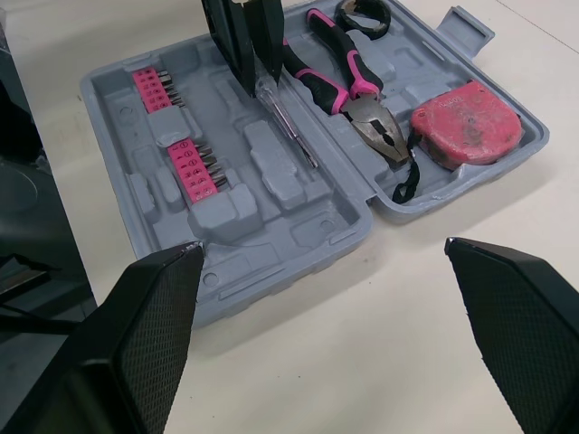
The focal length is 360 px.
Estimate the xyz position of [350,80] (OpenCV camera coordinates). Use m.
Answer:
(0.039, -0.096, 0.247)

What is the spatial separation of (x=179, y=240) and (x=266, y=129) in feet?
0.29

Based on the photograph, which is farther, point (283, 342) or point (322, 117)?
point (322, 117)

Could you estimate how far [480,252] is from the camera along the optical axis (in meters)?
0.09

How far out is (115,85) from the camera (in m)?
0.25

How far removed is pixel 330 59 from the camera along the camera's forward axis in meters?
0.27

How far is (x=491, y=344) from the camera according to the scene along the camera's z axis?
8.1 cm

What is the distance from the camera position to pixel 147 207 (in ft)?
0.65

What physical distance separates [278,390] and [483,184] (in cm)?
17.3

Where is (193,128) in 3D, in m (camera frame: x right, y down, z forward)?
(-0.065, -0.057, 0.228)

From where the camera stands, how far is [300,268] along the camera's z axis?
0.18 metres

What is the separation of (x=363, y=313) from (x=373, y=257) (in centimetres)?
3.3

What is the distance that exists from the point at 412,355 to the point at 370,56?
20.6 cm

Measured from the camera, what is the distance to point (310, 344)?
0.580 ft

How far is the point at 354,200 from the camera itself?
19.6 cm

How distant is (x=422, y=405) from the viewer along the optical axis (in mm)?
165

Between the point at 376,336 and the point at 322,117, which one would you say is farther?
the point at 322,117

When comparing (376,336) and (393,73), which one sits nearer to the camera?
(376,336)

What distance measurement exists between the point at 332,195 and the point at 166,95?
134 millimetres

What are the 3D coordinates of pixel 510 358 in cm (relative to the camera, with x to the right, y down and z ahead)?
(4.5, 2.9, 7.4)

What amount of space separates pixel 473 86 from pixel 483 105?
19 mm

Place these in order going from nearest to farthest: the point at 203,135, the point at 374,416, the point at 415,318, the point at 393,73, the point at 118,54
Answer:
the point at 374,416
the point at 415,318
the point at 203,135
the point at 393,73
the point at 118,54

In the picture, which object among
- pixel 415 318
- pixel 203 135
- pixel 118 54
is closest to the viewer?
pixel 415 318
